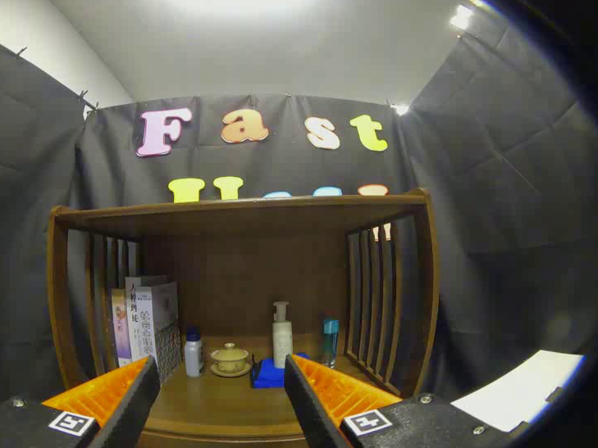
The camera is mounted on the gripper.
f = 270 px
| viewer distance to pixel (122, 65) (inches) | 73.7 |
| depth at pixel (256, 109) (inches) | 54.7 |
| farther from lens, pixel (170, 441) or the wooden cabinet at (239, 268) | wooden cabinet at (239, 268) |
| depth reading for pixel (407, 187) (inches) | 55.3 |
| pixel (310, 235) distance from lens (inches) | 26.5 |
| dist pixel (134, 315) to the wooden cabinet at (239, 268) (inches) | 11.1 |
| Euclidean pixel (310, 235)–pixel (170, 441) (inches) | 23.0 |
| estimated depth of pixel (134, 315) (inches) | 15.9 |
